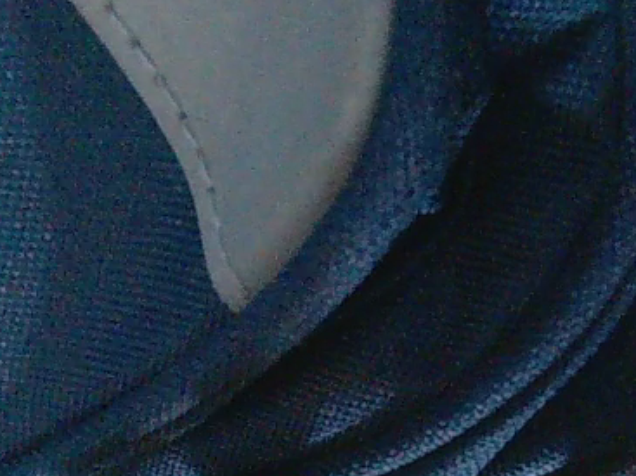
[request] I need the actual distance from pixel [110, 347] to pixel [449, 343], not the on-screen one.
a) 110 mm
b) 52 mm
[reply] b
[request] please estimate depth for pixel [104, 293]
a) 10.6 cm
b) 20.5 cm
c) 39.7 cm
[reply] a
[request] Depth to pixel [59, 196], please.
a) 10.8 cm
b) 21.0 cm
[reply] a
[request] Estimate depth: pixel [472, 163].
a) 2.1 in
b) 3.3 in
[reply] b
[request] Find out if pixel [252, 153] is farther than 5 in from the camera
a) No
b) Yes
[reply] a
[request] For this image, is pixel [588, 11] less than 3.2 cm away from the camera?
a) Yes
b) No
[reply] b
